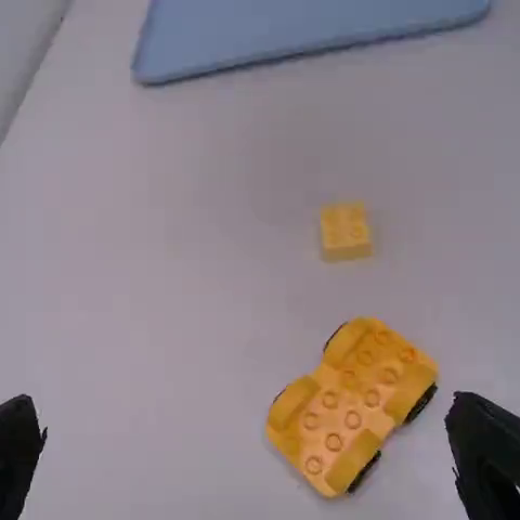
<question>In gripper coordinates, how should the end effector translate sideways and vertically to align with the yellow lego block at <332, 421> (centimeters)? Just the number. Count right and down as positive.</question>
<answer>[4.6, 10.1]</answer>
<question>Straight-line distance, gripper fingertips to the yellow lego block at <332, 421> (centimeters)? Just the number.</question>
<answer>14.5</answer>
